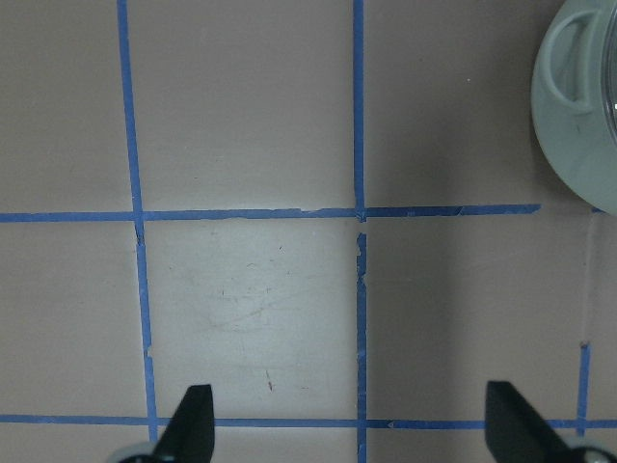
depth reading for the spot at <81, 415> ... 51.5 cm
camera range to the spot at <509, 380> ... 48.4 cm
spatial distance the spot at <574, 432> to the spot at <528, 428> ... 47.1 cm
proximity winner the spot at <574, 432> vs the spot at <508, 422> ... the spot at <508, 422>
closer one (the spot at <53, 395>, the spot at <528, 428>) ... the spot at <528, 428>
camera-to-spot at <19, 417> distance ... 52.0 cm
